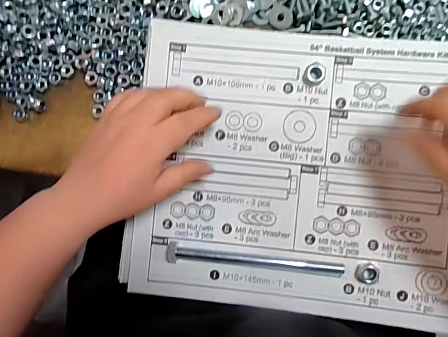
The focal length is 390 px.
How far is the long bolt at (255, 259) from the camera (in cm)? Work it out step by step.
Opposite edges: (166, 252), (344, 266)
Physical span ~ 15.3 cm
Span in pixels = sqrt((344 - 166)**2 + (266 - 252)**2) = 179 px
Distance = focal length * physical span / span in pixels = 390 * 15.3 / 179 = 33.3 cm
